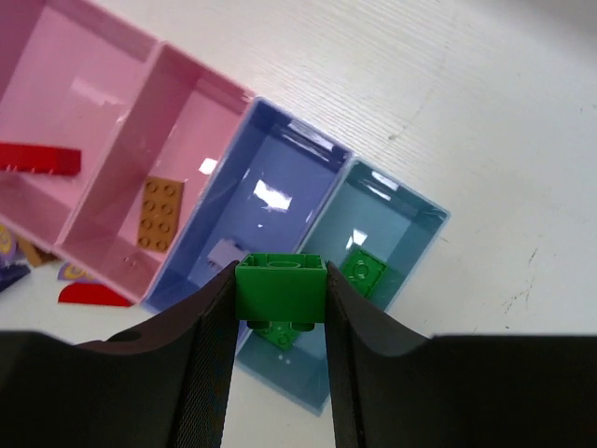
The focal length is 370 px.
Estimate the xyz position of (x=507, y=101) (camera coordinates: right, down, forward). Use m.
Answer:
(0.172, -0.105, 0.297)

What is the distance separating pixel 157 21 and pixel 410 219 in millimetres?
275

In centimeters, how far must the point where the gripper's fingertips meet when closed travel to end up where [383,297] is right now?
13.9

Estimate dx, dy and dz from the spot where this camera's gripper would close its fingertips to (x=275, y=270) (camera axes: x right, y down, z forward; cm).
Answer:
(-0.2, -0.3, -2.4)

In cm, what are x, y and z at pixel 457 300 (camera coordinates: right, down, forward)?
(13.7, 6.1, 31.4)

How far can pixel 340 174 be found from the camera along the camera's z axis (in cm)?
24.0

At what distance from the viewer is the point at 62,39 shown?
0.315 metres

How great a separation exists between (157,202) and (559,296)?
0.353 meters

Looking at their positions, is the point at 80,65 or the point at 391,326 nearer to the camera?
the point at 391,326

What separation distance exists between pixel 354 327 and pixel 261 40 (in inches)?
11.46

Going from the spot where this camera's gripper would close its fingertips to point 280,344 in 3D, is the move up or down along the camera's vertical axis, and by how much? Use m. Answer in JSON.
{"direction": "down", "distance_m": 0.079}

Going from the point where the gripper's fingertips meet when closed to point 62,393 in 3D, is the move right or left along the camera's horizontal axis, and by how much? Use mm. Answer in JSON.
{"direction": "left", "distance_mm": 19}

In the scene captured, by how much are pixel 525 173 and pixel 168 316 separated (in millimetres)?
313

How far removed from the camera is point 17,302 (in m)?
0.344

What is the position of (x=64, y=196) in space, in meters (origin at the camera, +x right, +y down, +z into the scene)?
(-0.212, -0.030, 0.328)

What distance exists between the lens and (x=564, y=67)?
0.956 ft

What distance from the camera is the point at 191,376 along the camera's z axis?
0.075 metres

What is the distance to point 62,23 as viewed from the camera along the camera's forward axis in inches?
12.34

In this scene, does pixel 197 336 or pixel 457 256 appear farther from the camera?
pixel 457 256

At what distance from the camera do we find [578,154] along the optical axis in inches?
11.68

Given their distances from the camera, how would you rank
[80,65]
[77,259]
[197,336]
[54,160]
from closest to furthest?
[197,336]
[77,259]
[54,160]
[80,65]

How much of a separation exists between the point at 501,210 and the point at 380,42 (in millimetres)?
173

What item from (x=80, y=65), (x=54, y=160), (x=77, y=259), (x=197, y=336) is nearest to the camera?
(x=197, y=336)

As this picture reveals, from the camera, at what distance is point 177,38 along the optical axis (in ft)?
1.022

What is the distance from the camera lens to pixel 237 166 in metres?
0.280

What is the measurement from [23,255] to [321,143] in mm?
277
